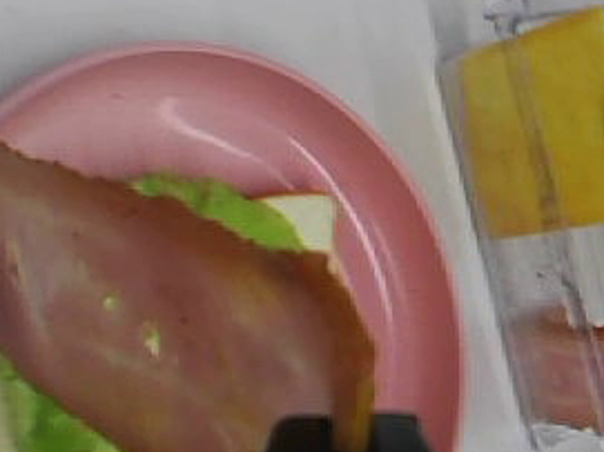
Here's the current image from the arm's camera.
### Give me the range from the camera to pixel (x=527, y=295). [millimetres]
It's 448 mm away.

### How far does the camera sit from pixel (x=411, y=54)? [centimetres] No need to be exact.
Its depth is about 46 cm.

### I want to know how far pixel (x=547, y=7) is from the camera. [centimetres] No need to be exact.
It's about 44 cm away.

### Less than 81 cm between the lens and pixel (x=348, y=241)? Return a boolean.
True

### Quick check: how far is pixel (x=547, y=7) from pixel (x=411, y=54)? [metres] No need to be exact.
roughly 0.06 m

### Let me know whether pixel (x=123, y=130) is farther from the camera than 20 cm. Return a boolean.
True

